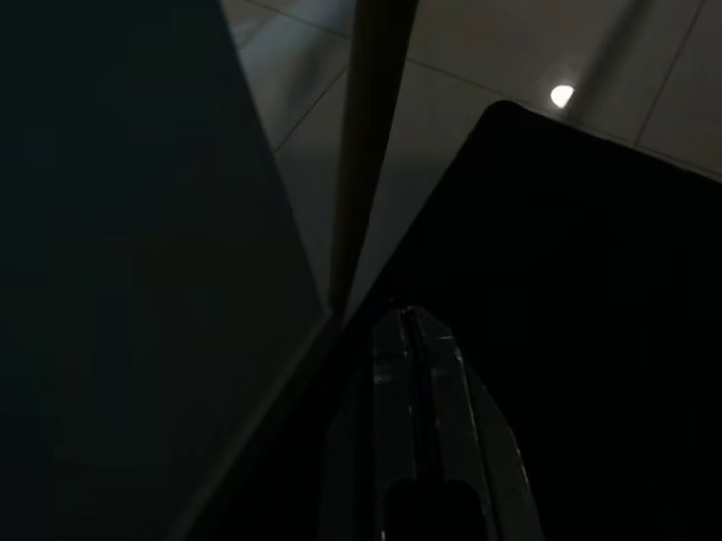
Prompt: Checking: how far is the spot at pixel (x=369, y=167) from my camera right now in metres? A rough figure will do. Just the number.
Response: 0.52

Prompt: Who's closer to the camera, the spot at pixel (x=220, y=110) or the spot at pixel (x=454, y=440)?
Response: spot at pixel (x=454, y=440)

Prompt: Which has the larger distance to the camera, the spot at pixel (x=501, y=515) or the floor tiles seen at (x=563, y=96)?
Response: floor tiles seen at (x=563, y=96)

